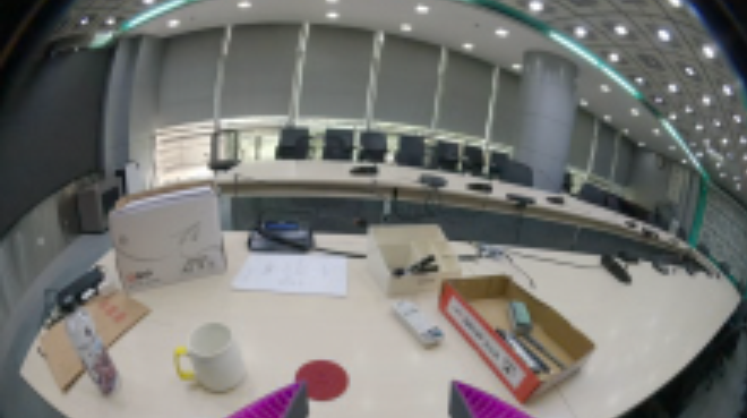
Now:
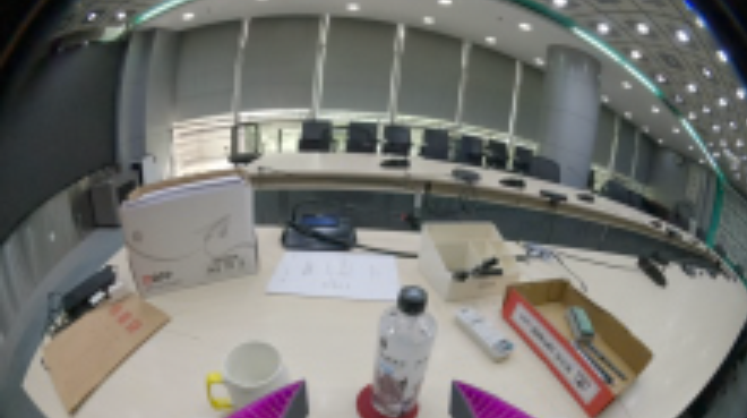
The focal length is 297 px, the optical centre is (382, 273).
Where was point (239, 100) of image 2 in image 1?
[220, 107]
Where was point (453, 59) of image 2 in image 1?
[430, 66]
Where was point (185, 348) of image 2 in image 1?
[161, 334]
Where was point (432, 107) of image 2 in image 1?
[409, 113]
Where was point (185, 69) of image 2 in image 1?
[168, 76]
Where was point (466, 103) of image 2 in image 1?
[443, 109]
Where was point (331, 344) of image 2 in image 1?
[280, 330]
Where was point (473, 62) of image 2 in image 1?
[450, 69]
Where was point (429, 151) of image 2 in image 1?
[404, 157]
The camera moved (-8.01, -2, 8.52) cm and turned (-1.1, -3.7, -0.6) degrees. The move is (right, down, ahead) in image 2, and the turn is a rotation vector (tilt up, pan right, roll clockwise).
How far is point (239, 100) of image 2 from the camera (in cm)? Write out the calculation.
Match in image 1: (220, 107)
Lens distortion: too large to triangulate
Depth by eye: about 397.1 cm
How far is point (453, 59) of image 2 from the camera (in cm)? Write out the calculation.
Match in image 1: (430, 66)
Lens distortion: too large to triangulate
Depth by eye: about 446.3 cm
